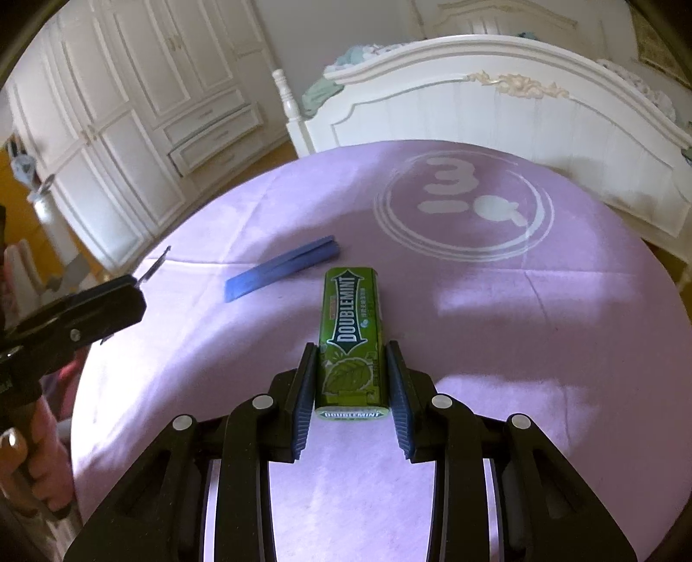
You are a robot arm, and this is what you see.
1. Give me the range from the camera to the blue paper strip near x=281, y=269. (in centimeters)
18.6 cm.
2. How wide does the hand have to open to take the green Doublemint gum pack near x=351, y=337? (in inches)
1.1 in.
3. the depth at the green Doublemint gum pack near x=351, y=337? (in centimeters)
11.5 cm.
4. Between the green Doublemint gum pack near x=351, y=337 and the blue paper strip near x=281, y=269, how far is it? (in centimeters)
9.3 cm.
